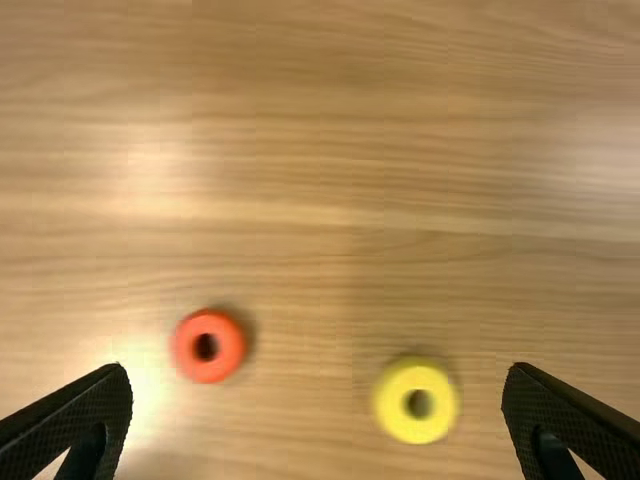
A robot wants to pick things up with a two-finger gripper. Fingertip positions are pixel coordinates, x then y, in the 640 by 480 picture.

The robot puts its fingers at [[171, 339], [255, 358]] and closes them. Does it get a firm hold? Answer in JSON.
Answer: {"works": true}

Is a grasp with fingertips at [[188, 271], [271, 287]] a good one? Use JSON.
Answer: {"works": false, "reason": "misses"}

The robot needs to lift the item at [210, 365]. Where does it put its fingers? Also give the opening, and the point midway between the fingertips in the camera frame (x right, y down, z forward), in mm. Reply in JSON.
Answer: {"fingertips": [[188, 296], [241, 388]], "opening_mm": 65, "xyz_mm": [-61, 62, 238]}

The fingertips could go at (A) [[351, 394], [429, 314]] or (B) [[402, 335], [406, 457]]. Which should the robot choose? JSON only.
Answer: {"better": "B", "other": "slips"}

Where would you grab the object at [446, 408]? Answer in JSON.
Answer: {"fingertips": [[371, 437], [449, 355]]}

